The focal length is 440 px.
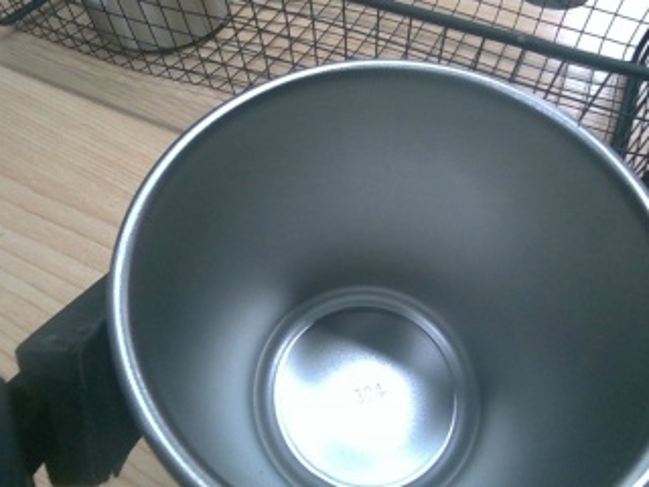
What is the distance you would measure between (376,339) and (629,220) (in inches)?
2.67

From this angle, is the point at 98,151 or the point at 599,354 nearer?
the point at 599,354

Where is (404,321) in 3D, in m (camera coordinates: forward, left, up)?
(0.122, -0.022, -0.022)

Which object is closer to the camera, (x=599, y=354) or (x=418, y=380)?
(x=599, y=354)

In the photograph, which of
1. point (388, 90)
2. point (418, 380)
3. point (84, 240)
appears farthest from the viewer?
point (84, 240)

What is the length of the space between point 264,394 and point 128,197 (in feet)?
0.47

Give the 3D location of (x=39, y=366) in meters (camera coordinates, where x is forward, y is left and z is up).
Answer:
(0.062, 0.040, -0.017)

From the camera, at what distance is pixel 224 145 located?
0.08 meters

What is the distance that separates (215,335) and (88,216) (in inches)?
5.76

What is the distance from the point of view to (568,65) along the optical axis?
24.7 centimetres

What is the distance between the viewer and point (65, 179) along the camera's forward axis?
0.22 m

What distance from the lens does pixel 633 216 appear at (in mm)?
70

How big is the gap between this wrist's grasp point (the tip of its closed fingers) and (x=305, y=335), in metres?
0.03

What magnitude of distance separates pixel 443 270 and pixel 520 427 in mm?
38

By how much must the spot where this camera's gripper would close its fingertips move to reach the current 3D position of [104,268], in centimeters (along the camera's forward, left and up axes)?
(7.8, 10.6, -0.4)

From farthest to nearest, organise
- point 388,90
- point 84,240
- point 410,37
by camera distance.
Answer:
point 410,37
point 84,240
point 388,90

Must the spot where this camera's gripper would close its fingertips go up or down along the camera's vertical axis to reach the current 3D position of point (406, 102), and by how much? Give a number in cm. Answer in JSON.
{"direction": "up", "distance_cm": 3.4}

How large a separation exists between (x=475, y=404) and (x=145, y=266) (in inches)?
3.15

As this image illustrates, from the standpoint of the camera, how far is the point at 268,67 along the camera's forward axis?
0.26 m

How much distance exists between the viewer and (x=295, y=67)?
25.6 centimetres

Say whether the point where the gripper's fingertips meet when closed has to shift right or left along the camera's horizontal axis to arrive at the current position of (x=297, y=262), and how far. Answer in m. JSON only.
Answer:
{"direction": "left", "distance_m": 0.019}

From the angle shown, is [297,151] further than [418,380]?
No

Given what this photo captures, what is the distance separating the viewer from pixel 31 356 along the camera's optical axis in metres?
0.06

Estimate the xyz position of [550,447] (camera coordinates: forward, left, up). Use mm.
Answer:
(78, -41, -37)

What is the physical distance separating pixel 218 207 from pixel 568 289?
0.07 m

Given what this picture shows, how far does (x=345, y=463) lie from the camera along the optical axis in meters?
0.10

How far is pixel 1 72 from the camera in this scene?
0.882ft
